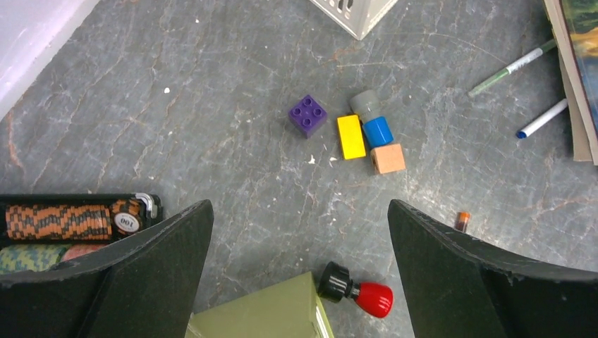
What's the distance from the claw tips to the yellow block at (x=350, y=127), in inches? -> approx. 8.9in
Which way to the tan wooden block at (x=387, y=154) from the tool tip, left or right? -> right
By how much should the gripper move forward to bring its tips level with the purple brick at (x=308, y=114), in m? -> approx. 0.180m
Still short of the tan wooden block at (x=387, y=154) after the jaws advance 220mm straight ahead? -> no
